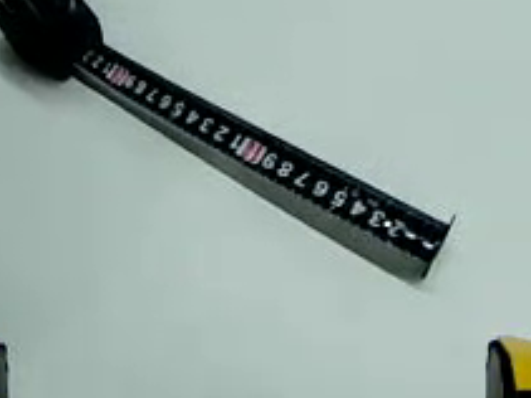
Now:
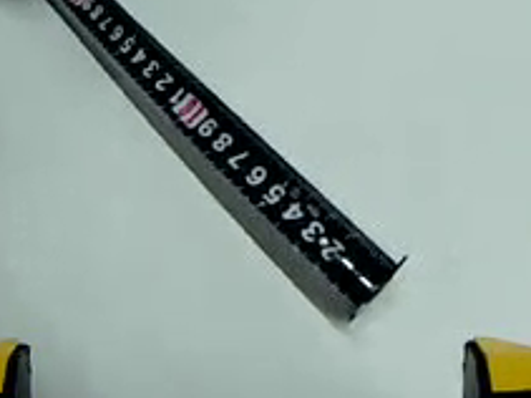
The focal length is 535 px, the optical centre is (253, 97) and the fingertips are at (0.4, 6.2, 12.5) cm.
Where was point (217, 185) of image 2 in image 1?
[290, 203]
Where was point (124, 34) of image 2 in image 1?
[173, 100]
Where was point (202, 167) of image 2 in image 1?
[274, 192]
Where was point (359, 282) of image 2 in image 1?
[423, 246]
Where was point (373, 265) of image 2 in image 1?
[430, 231]
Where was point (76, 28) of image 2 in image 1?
[125, 105]
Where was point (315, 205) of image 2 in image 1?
[374, 198]
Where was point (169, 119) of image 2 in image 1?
[236, 162]
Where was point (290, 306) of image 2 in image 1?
[364, 280]
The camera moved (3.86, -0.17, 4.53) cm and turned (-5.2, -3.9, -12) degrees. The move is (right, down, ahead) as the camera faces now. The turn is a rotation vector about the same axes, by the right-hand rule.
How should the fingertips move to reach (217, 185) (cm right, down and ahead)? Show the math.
Match in image 1: (290, 203)
Lens distortion: small
With the camera's turn undone = (290, 203) rotated by (5.2, 3.9, 12) degrees = (308, 163)
Parallax in x = 308 - 217 = 91 px
Pixels from centre = 308 - 253 = 55 px
Depth = (focal length * move right - pixels from centre * move ahead) / parallax = (535 * 3.86 - 55 * 4.53) / 91 = (2065.1 - 249.15) / 91 = 1815.95 / 91 = 20.0 cm
Right of the camera = (x - centre x) * depth / focal length = (217 - 253) * 20.0 / 535 = -1.3 cm
Down from the camera = (y - centre y) * depth / focal length = (185 - 97) * 20.0 / 535 = 3.3 cm
Offset = (right, down, depth) - fingertips = (-1.3, 3.3, 20.0) - (0.4, 6.2, 12.5) = (-1.7, -2.9, 7.5) cm
Between the fingers? no
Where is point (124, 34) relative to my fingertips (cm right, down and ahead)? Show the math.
Match in image 1: (173, 100)
Lens distortion: small
With the camera's turn undone = (173, 100) rotated by (5.2, 3.9, 12) degrees = (216, 39)
Parallax in x = 216 - 124 = 92 px
Pixels from centre = 216 - 253 = -37 px
Depth = (focal length * move right - pixels from centre * move ahead) / parallax = (535 * 3.86 - (-37) * 4.53) / 92 = (2065.1 - (-167.61)) / 92 = 2232.71 / 92 = 24.3 cm
Right of the camera ~ -6.0 cm
Down from the camera ~ -3.0 cm
Offset = (right, down, depth) - fingertips = (-6.0, -3.0, 24.3) - (0.4, 6.2, 12.5) = (-6.4, -9.2, 11.8) cm
Between the fingers? no
